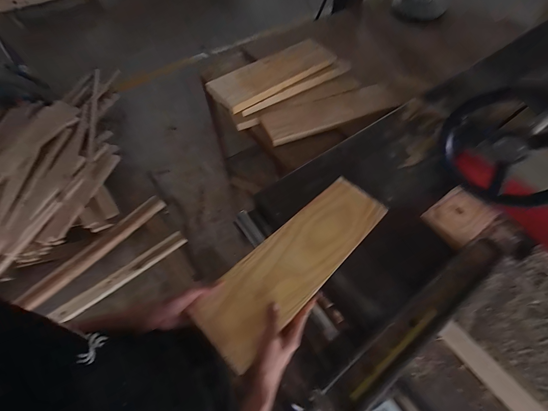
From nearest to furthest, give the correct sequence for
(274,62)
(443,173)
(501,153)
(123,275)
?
(501,153) → (443,173) → (274,62) → (123,275)

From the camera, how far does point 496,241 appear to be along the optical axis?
24.44 inches

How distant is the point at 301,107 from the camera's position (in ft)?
3.034

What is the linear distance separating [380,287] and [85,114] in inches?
72.12

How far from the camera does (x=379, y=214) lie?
25.85 inches

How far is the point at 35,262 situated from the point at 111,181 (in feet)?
2.268

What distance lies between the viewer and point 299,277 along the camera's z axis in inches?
21.11

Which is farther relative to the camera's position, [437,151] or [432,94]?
[432,94]

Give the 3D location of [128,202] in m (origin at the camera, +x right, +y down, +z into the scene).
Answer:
(-1.017, -0.022, 1.820)

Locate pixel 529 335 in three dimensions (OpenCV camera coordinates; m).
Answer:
(0.527, 0.268, 0.538)

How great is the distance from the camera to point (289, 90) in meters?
0.919

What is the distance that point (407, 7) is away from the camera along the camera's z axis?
4.153 feet

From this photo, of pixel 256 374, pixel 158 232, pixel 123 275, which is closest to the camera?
pixel 256 374

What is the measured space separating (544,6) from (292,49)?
1145mm

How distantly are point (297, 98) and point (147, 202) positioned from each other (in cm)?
104.0

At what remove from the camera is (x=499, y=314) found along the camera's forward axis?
0.560 meters

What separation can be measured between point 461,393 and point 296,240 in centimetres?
41.9

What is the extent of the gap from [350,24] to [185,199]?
4.670ft

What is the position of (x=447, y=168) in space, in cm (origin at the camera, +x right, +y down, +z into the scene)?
(49.2, -10.4, 74.1)

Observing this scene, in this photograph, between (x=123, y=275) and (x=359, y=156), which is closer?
(x=359, y=156)

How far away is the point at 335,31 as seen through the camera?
143.7 centimetres

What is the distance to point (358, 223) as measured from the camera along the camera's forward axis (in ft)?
2.056

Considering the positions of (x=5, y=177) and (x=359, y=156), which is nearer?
(x=359, y=156)
